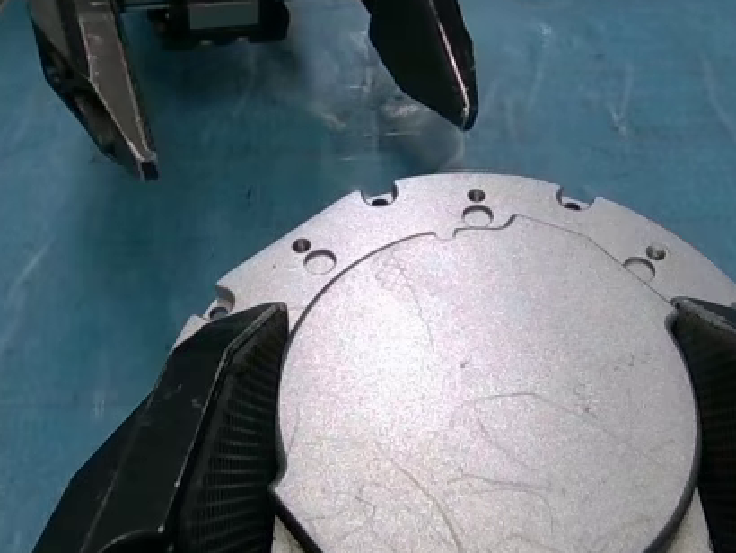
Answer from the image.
how far is the spot at (329, 221) from the spot at (17, 114) in real life
A rough figure will do. Answer: Roughly 152 millimetres in a straight line.
how far is the spot at (259, 268) from the spot at (137, 210) in real life
A rough figure will do. Answer: Roughly 88 millimetres in a straight line.
how far is the spot at (708, 386) from the spot at (173, 36) in real life
A rough figure will do. Answer: Roughly 165 millimetres in a straight line.
Tell me if the spot at (207, 198) is farther away than the spot at (17, 114). True or false? Answer: False.
Depth estimate for the spot at (329, 221), please. A rough figure will do. Answer: Estimated at 113 millimetres.
Distance of the spot at (259, 268) from the lens? A rough figure will do. Answer: I'd estimate 108 millimetres.
